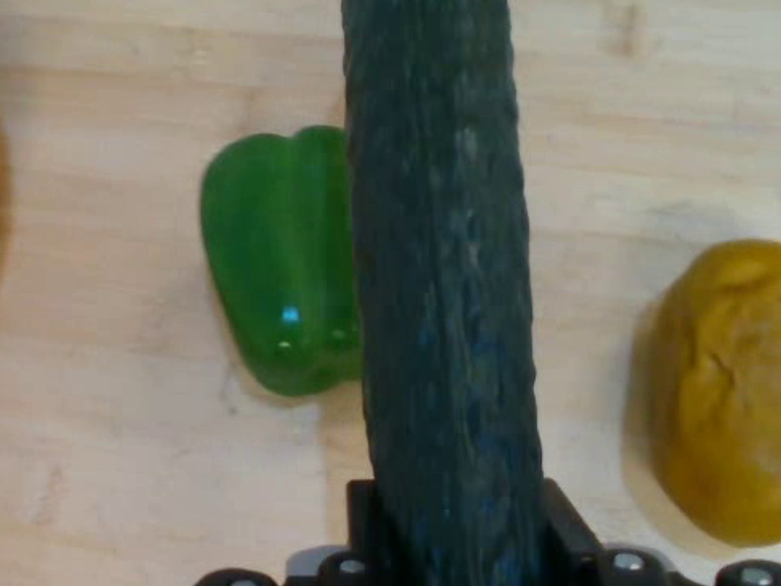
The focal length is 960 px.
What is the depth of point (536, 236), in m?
0.35
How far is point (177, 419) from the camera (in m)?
0.36
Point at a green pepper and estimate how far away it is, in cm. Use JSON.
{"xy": [276, 284], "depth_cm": 30.2}
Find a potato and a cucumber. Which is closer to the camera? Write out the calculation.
Potato: pixel (724, 395), depth ≈ 27.6 cm
Cucumber: pixel (443, 306), depth ≈ 14.9 cm
Comparison: 14.9 < 27.6
Answer: cucumber
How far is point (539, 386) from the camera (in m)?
0.33
